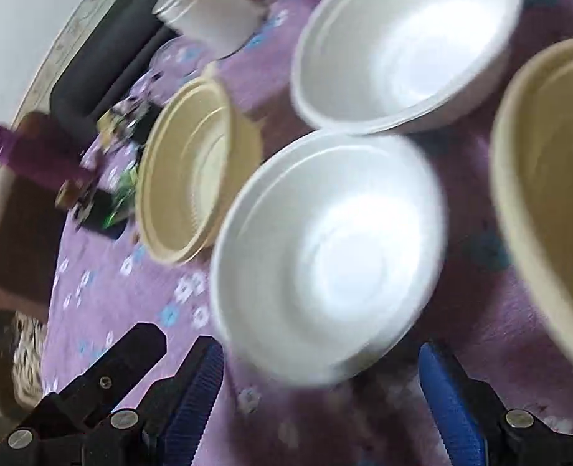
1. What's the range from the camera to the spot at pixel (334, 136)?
Around 19.5 cm.
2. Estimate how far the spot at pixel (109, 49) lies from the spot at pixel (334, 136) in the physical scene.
Just about 151.1 cm.
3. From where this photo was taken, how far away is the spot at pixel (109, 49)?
Estimated at 130.9 cm.
